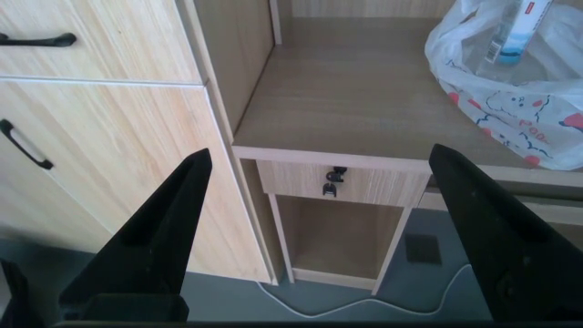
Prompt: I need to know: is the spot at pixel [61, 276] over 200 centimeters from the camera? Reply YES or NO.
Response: NO.

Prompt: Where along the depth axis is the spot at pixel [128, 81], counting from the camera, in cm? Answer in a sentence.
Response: In camera coordinates, the spot at pixel [128, 81] has a depth of 40.3 centimeters.

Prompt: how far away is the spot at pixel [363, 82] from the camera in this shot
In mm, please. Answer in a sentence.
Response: The z-distance from the camera to the spot at pixel [363, 82] is 550 millimeters.

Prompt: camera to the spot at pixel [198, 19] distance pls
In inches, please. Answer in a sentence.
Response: The spot at pixel [198, 19] appears at a camera distance of 13.3 inches.

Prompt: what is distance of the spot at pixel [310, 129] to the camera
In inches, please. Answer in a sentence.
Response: The spot at pixel [310, 129] is at a depth of 19.0 inches.

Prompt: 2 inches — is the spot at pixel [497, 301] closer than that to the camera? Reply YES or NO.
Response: NO.

